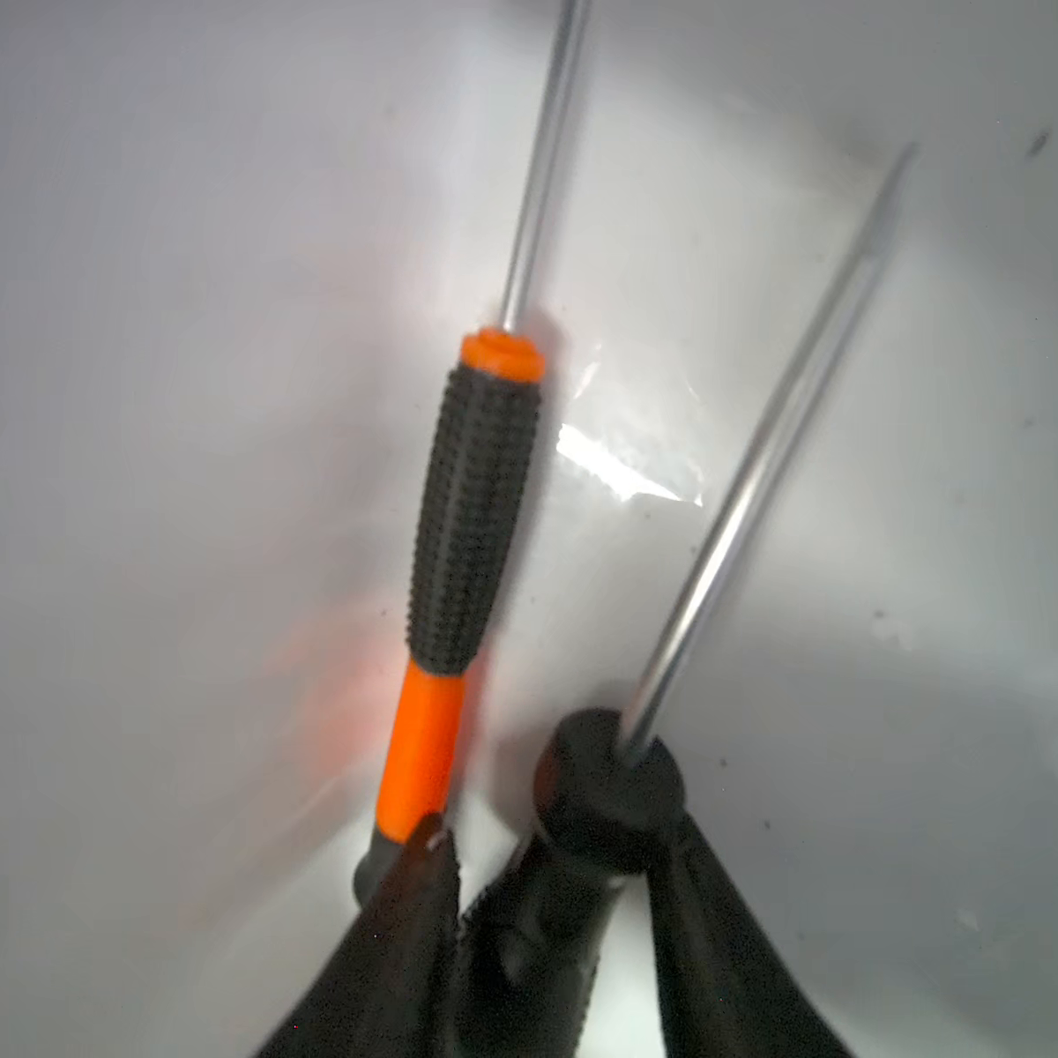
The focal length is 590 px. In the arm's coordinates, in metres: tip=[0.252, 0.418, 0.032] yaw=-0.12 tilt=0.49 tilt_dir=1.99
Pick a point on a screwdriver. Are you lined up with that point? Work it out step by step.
Screwdriver: at (488, 409)
Going straight down, the gripper lands at: (551, 854)
Error right in the picture ~ -0.005 m
Error up in the picture ~ 0.064 m
Picture right, in the arm's axes = (cos(yaw), sin(yaw)) = (cos(-0.12), sin(-0.12)) = (0.993, -0.120)
Picture up, in the arm's axes = (-sin(yaw), cos(yaw)) = (0.120, 0.993)
Move = error right * picture right + error up * picture up = -0.005 * (0.993, -0.120) + 0.064 * (0.120, 0.993) = (0.003, 0.064) m
Goal = tip + move = (0.252, 0.418) + (0.003, 0.064) = (0.255, 0.482) m
Length of the move = sqrt(0.003**2 + 0.064**2) = 0.064 m
Lined up (within 0.02 m)? 0.064 >= 0.02, so no
